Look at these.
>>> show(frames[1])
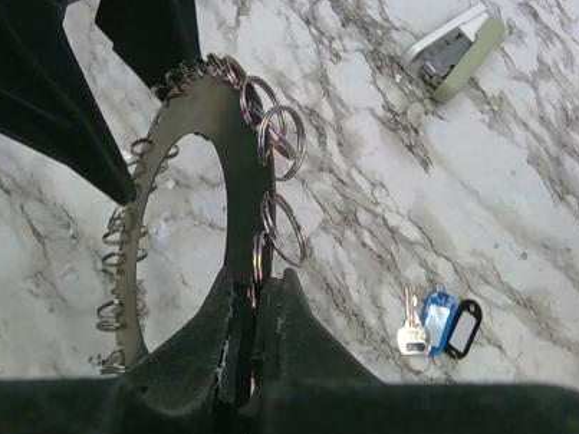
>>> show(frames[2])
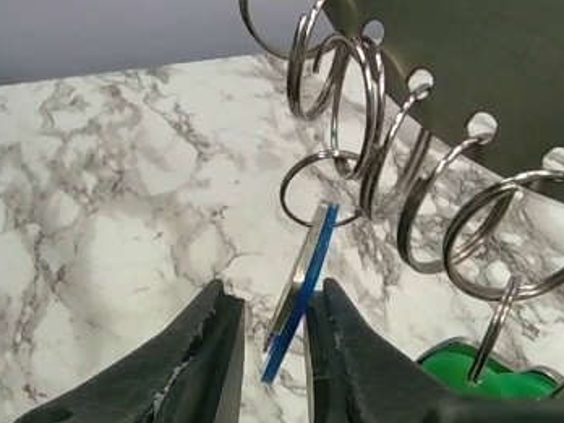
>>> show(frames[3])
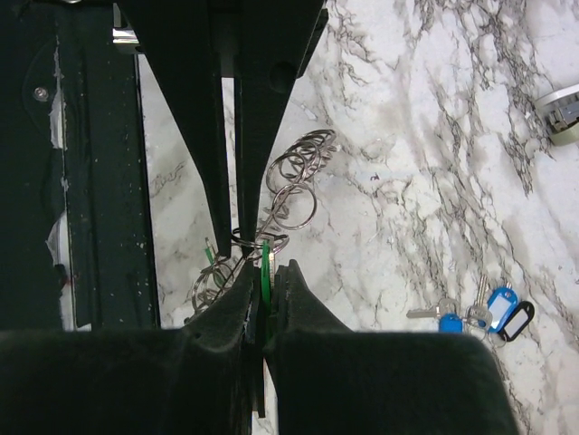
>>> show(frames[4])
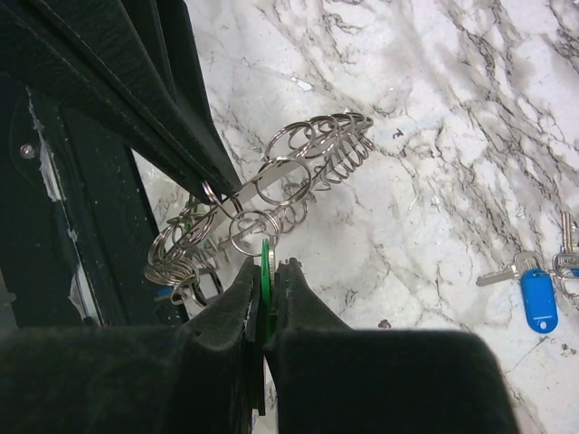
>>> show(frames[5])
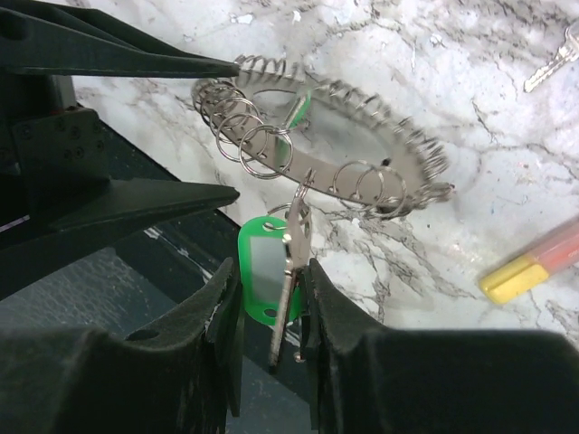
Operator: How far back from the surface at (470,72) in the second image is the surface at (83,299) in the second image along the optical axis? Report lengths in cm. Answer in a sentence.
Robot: The depth of the surface at (83,299) in the second image exceeds that of the surface at (470,72) in the second image by 29.9cm.
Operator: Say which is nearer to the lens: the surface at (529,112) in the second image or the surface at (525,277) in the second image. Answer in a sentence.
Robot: Of the surface at (529,112) in the second image and the surface at (525,277) in the second image, the lower depth value goes to the surface at (529,112) in the second image.
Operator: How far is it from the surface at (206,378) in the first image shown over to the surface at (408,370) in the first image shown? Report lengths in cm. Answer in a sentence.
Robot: The surface at (206,378) in the first image shown and the surface at (408,370) in the first image shown are 35.5cm apart.
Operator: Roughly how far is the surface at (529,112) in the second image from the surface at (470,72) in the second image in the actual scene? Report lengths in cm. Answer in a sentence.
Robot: Between the surface at (529,112) in the second image and the surface at (470,72) in the second image, the distance is 1.0cm.
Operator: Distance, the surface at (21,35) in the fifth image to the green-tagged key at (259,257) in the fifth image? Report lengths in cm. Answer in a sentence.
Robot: Between the surface at (21,35) in the fifth image and the green-tagged key at (259,257) in the fifth image, the distance is 10.7cm.
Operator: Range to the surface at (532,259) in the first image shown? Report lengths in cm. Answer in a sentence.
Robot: The camera sees the surface at (532,259) in the first image shown at a depth of 46.2cm.
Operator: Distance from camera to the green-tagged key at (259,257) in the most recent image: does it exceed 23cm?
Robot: No.
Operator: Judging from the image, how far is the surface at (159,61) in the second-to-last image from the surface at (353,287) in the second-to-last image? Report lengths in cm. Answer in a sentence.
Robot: Taking depth into account, the surface at (159,61) in the second-to-last image and the surface at (353,287) in the second-to-last image are 21.4cm apart.
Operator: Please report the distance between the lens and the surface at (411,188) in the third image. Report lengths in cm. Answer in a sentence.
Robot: The camera is separated from the surface at (411,188) in the third image by 34.9cm.
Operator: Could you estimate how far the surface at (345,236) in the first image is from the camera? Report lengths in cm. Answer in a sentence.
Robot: The surface at (345,236) in the first image is at a depth of 43.2cm.
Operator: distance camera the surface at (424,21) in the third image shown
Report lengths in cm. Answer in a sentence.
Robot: The distance between the lens and the surface at (424,21) in the third image shown is 37.8cm.
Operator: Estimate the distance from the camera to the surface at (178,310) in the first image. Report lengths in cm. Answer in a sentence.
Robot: The distance from the camera to the surface at (178,310) in the first image is 38.6cm.
